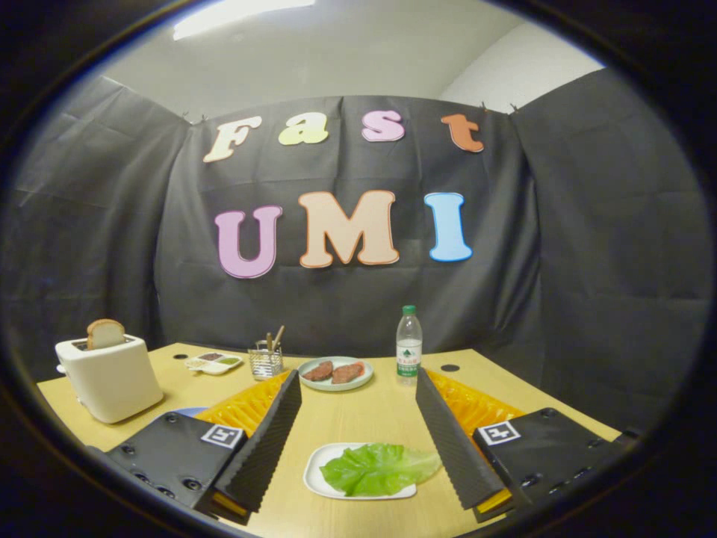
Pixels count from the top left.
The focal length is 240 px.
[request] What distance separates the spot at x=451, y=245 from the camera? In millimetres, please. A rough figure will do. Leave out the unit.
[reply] 907
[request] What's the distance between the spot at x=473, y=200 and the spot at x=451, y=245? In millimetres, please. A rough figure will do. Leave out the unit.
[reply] 261
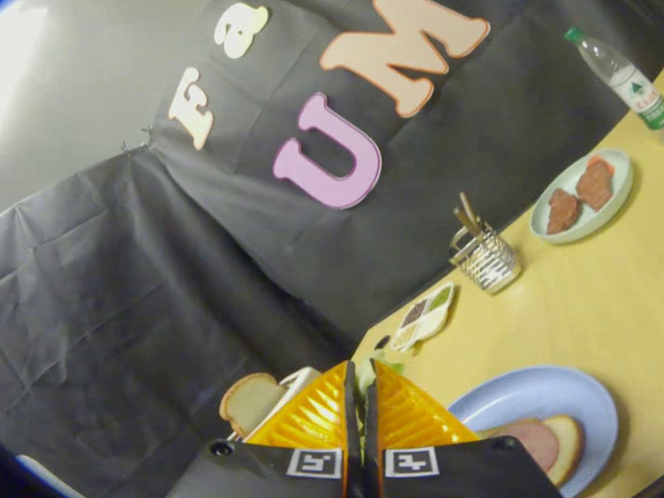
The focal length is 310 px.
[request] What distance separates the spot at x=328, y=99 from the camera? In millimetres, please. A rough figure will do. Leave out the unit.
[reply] 750
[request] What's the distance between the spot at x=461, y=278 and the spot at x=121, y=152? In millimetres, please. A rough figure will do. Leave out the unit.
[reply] 1603
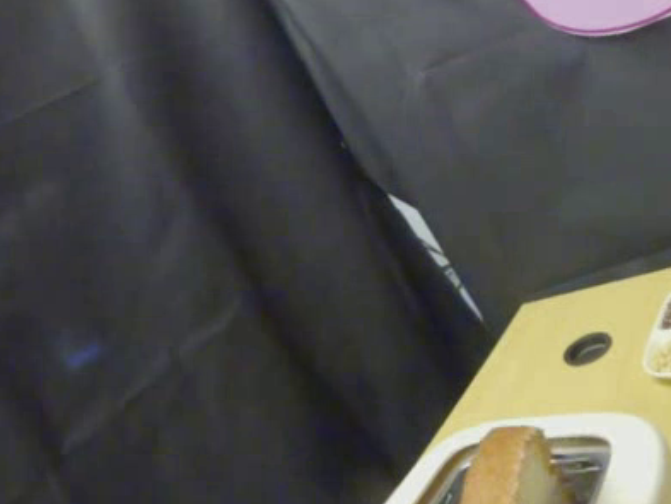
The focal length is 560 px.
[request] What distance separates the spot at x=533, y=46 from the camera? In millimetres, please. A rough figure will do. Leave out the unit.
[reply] 671
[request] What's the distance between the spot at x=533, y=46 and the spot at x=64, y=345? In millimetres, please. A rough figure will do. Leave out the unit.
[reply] 745
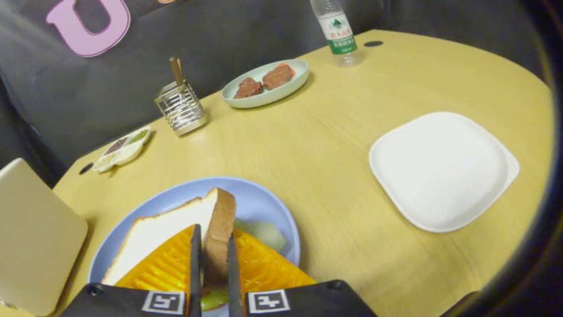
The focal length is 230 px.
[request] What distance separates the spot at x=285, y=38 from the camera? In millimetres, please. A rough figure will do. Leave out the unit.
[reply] 710
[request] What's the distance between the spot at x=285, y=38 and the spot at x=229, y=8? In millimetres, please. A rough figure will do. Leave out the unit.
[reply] 219
